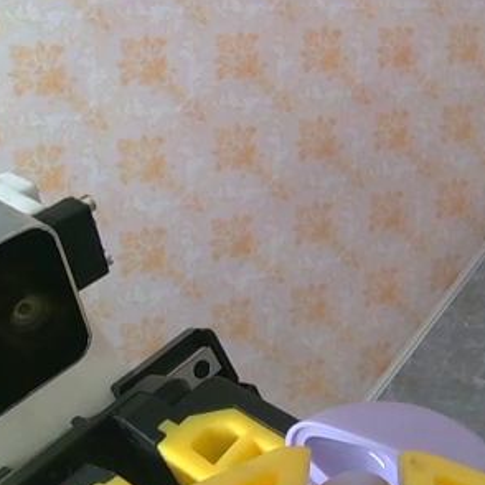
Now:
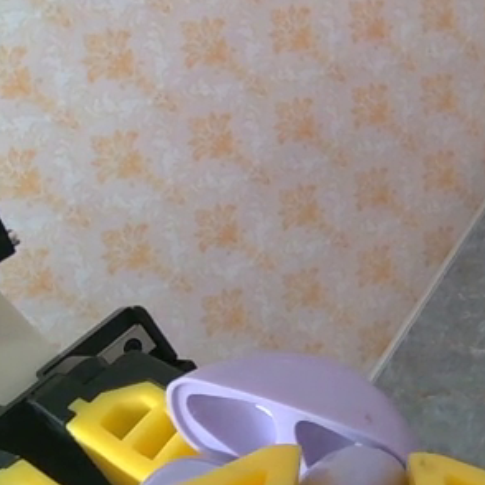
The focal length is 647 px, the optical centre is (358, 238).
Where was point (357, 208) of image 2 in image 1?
[369, 229]
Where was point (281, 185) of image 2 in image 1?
[298, 201]
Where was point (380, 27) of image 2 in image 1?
[407, 54]
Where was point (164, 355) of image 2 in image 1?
[230, 377]
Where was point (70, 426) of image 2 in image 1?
[161, 446]
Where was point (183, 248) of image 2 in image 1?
[198, 255]
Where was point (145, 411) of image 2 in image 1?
[234, 438]
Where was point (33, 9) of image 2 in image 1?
[75, 9]
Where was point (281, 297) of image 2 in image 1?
[288, 311]
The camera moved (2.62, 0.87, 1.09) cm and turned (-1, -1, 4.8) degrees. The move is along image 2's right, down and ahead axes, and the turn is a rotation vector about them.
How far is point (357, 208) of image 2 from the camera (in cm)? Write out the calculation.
Match in image 1: (369, 229)
Lens distortion: small
Without the rotation = (369, 229) rotated by (1, 1, -4.8) degrees = (379, 216)
Shift in x = 379 - 357 = 22 px
Pixels from centre = 379 - 358 = 21 px
Depth = (focal length * move right - pixels from centre * move ahead) / shift = (647 * 2.62 - 21 * 1.09) / 22 = (1695.14 - 22.89) / 22 = 1672.25 / 22 = 76.0 cm
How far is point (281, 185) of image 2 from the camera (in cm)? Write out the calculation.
Match in image 1: (298, 201)
Lens distortion: small
Without the rotation = (298, 201) rotated by (1, 1, -4.8) degrees = (306, 194)
Shift in x = 306 - 281 = 25 px
Pixels from centre = 306 - 358 = -52 px
Depth = (focal length * move right - pixels from centre * move ahead) / shift = (647 * 2.62 - (-52) * 1.09) / 25 = (1695.14 - (-56.68)) / 25 = 1751.82 / 25 = 70.1 cm
